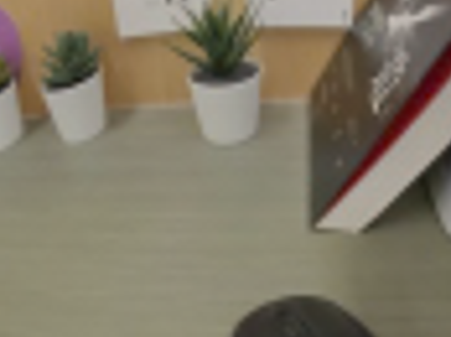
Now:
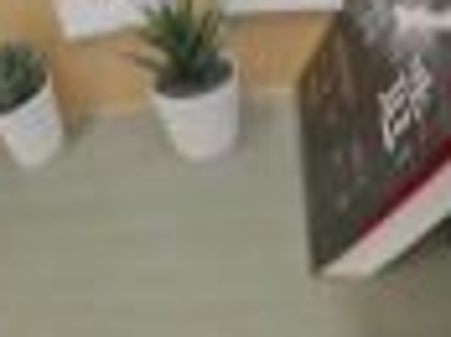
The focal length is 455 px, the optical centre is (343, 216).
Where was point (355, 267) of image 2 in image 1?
[346, 220]
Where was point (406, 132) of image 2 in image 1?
[388, 96]
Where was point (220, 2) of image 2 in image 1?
[251, 13]
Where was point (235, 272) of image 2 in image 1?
[245, 224]
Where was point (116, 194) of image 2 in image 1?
[149, 165]
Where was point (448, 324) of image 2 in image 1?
[426, 273]
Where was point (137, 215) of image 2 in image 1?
[165, 180]
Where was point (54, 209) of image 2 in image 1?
[92, 174]
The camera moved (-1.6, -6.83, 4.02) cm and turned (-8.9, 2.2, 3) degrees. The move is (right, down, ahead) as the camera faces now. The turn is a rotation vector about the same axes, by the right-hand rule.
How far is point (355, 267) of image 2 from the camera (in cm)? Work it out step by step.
Same point in image 1: (346, 220)
Lens distortion: small
With the camera's turn undone = (346, 220) rotated by (8.9, -2.2, -3) degrees = (327, 149)
Disparity in y = 149 − 267 = -118 px
Pixels from centre = 149 − 216 = -67 px
Depth = (focal length × move down − pixels from centre × move ahead) ÷ disparity = (455 × (-6.83) − (-67) × 4.02) ÷ (-118) = (-3107.65 − (-269.34)) ÷ (-118) = -2838.31 ÷ (-118) = 24.1 cm
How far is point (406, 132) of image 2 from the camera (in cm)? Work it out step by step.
Same point in image 1: (388, 96)
Lens distortion: small
With the camera's turn undone = (388, 96) rotated by (8.9, -2.2, -3) degrees = (364, 15)
Disparity in y = 15 − 132 = -117 px
Pixels from centre = 15 − 216 = -201 px
Depth = (focal length × move down − pixels from centre × move ahead) ÷ disparity = (455 × (-6.83) − (-201) × 4.02) ÷ (-117) = (-3107.65 − (-808.02)) ÷ (-117) = -2299.63 ÷ (-117) = 19.7 cm
